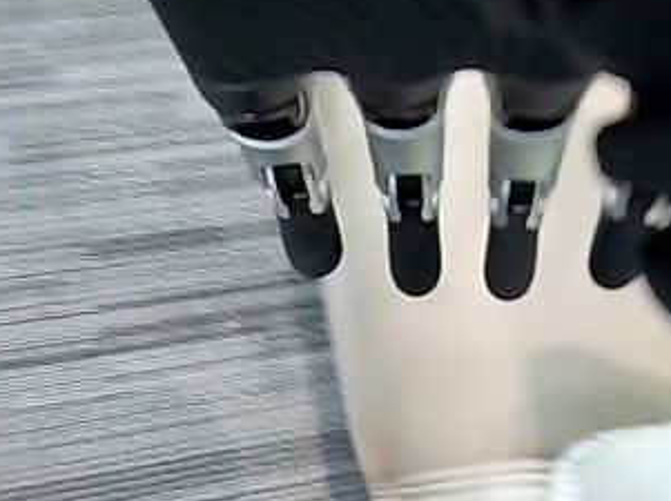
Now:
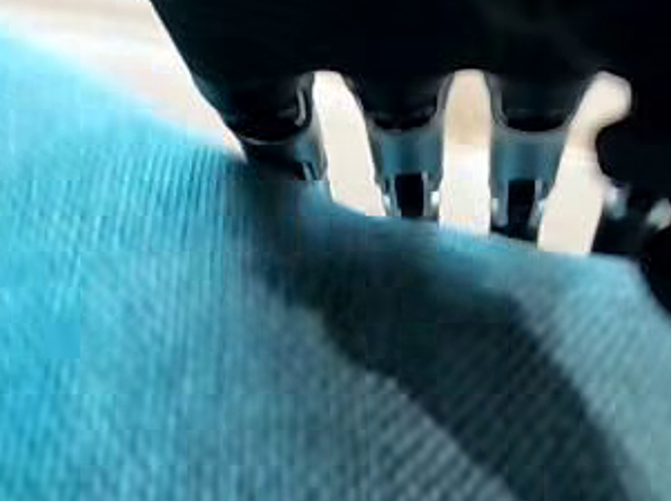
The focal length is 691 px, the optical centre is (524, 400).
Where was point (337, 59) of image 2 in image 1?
on the gripper
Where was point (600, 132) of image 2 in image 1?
on the gripper
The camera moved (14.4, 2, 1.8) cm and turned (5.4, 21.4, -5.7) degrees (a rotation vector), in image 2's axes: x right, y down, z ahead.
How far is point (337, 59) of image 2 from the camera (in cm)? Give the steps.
In image 1: it moves with the camera, so can't triangulate
Depth by eye ≈ 9.2 cm
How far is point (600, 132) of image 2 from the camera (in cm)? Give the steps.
In image 1: it moves with the camera, so can't triangulate
Depth by eye ≈ 6.6 cm
